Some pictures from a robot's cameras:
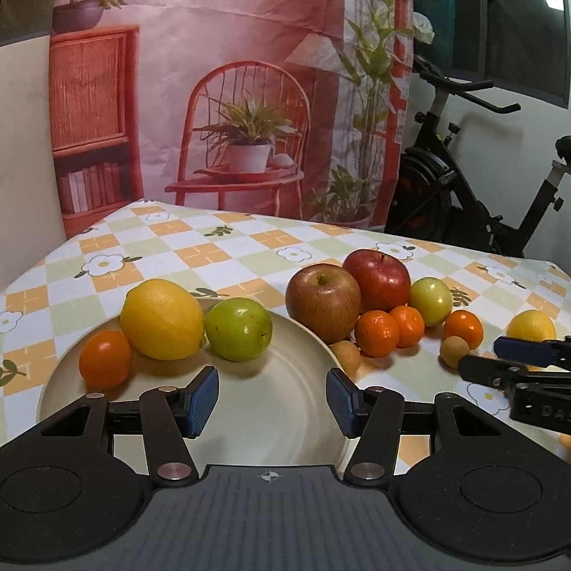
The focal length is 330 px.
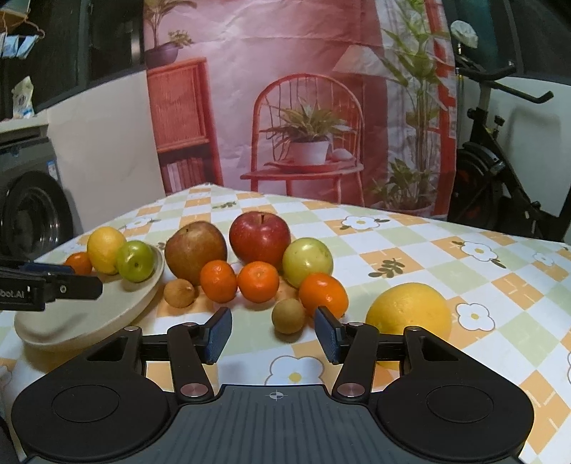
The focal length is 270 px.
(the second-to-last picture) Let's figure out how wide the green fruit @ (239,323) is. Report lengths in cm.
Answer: 4.9 cm
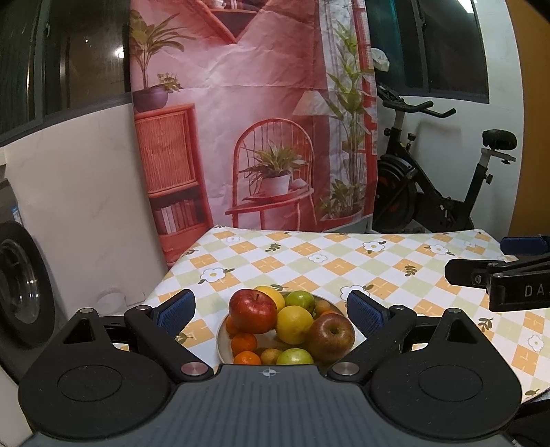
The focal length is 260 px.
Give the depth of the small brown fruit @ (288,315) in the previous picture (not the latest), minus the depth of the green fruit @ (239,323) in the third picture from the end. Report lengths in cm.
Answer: -3.4 cm
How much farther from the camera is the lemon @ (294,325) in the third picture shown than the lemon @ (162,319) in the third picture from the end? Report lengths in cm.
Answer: 10.5 cm
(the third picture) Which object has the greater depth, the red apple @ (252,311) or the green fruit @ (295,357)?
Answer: The red apple
